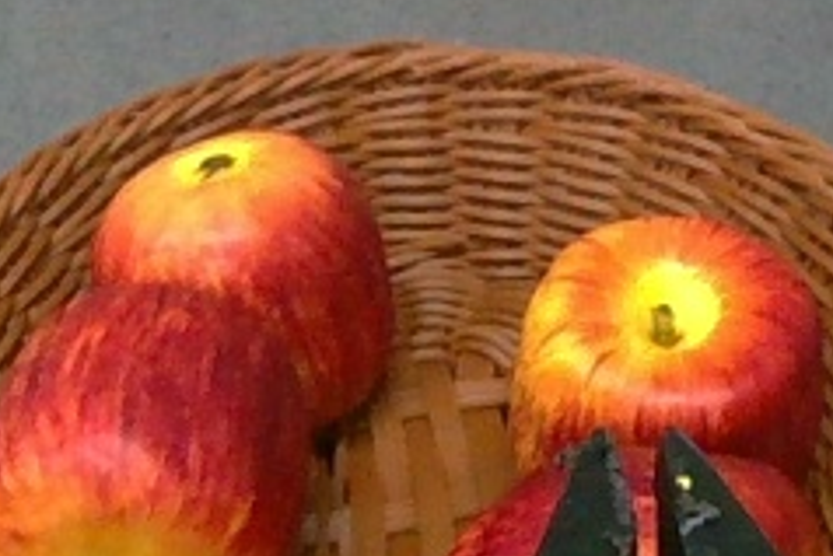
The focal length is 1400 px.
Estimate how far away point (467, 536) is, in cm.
24.1
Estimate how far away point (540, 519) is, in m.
0.23
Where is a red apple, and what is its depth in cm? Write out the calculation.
Pixel: (260, 218)
Edge pixels: (141, 168), (390, 338)
Span in pixels = √((390 − 141)² + (338 − 168)²) = 301 px
True span ≈ 6.9 cm
Distance from the camera = focal length × true span / span in pixels = 1400 × 6.9 / 301 = 32.1 cm
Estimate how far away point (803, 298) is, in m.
0.28
